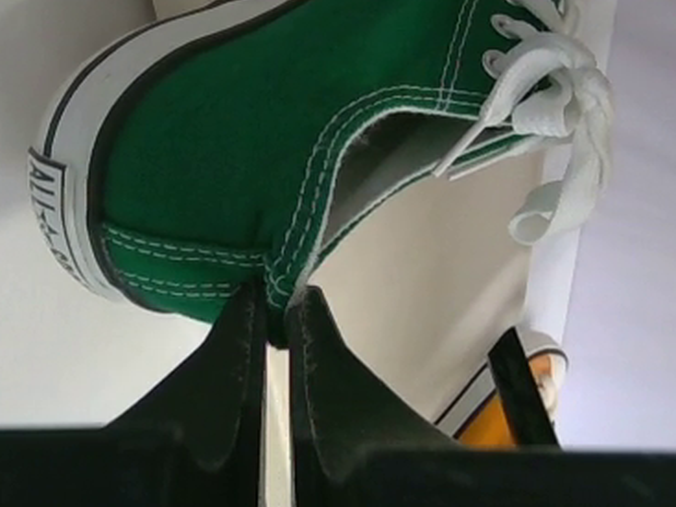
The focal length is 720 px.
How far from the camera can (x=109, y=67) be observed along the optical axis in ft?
0.52

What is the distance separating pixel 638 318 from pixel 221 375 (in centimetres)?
68.8

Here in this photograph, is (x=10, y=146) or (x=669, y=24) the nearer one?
(x=10, y=146)

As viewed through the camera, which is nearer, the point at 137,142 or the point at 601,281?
the point at 137,142

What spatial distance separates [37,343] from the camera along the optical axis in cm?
21.7

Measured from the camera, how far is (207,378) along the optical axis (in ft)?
0.31

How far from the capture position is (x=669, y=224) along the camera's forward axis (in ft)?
2.04

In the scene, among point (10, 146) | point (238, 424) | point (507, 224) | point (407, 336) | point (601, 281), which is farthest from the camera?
point (601, 281)

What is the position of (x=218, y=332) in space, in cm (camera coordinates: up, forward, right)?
(-1.2, 11.4, -1.9)

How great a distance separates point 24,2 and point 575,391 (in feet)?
2.59

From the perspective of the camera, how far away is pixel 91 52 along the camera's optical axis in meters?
0.19

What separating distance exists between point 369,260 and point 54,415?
0.14 meters

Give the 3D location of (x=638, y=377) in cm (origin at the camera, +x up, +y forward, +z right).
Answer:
(-12.4, 76.4, 30.2)

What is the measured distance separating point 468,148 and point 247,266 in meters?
0.07

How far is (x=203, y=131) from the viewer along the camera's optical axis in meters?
0.15

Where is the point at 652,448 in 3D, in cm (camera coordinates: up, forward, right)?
(-0.9, 3.5, 1.4)

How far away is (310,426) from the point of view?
78 millimetres

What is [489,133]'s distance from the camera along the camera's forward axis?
0.18m

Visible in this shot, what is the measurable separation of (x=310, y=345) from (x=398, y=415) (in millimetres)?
25

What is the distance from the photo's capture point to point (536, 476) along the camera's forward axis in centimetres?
3.4

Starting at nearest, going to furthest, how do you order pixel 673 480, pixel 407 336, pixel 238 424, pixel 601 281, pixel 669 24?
pixel 673 480 → pixel 238 424 → pixel 407 336 → pixel 669 24 → pixel 601 281

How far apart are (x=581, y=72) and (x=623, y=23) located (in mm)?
408
